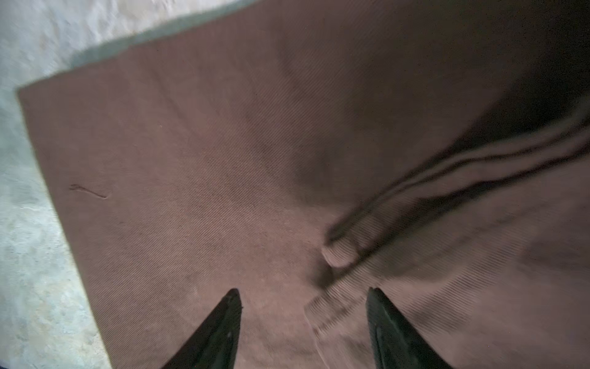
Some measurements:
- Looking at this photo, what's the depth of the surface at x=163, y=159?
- 14.6 cm
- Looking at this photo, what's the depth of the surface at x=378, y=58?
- 11.0 cm
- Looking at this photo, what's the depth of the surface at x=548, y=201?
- 10.0 cm
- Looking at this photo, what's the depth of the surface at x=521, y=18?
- 9.4 cm
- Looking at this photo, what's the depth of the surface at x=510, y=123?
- 10.3 cm
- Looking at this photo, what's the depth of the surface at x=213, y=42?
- 12.9 cm
